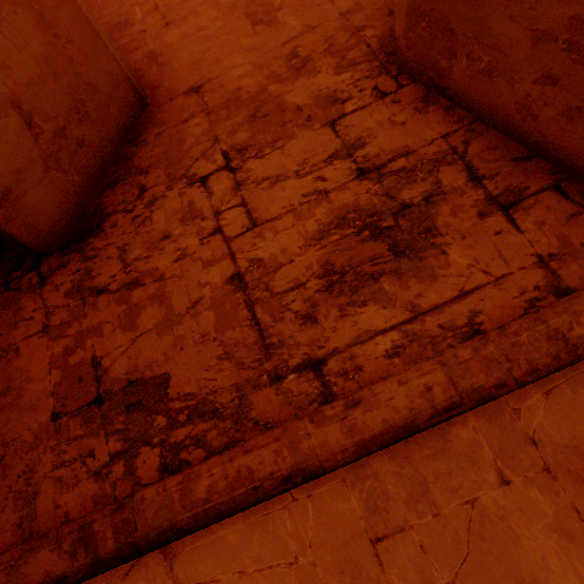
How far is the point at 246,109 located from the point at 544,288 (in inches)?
108

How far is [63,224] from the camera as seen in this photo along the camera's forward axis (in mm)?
3819

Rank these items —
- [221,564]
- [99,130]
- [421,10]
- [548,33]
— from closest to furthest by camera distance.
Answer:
[548,33]
[221,564]
[421,10]
[99,130]

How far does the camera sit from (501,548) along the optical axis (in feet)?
8.36

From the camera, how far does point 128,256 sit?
12.1ft

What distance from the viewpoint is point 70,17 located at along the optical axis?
324cm

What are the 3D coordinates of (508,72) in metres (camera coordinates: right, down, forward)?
(1.37, -1.41, 2.85)

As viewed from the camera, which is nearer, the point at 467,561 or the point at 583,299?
the point at 467,561

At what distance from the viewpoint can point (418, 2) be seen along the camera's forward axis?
299 cm

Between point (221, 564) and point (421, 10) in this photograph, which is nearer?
point (221, 564)

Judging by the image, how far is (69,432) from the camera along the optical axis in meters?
3.27

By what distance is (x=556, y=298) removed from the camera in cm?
288

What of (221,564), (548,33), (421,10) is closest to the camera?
(548,33)

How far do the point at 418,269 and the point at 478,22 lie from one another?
62.7 inches

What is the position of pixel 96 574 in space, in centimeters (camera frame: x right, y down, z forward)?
(-119, 167, 290)

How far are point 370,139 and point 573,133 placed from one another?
1.35m

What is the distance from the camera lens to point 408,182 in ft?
11.1

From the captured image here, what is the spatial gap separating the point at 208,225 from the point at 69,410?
5.57ft

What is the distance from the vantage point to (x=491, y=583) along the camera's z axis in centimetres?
251

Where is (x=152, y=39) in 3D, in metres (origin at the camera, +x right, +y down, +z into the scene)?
(-1.55, -2.79, 4.66)

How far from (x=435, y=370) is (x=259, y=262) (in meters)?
1.40

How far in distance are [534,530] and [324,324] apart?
1517 millimetres

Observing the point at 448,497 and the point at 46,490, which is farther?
the point at 46,490
